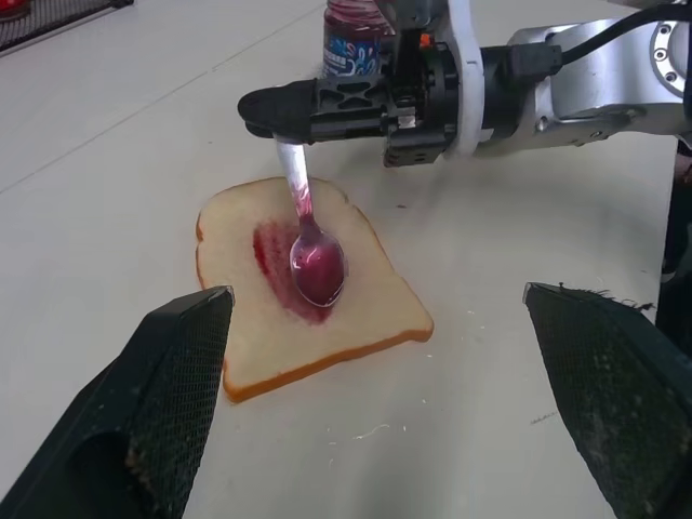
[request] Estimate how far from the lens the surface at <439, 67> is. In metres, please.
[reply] 0.195 metres.
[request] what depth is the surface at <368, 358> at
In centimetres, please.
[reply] 21.9 centimetres.
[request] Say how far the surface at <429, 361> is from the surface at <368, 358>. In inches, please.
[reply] 1.3 inches.
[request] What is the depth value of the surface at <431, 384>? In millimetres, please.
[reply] 213 millimetres.
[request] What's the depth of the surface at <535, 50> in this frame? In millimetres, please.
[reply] 189 millimetres.
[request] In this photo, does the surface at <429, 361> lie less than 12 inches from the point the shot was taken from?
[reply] Yes.
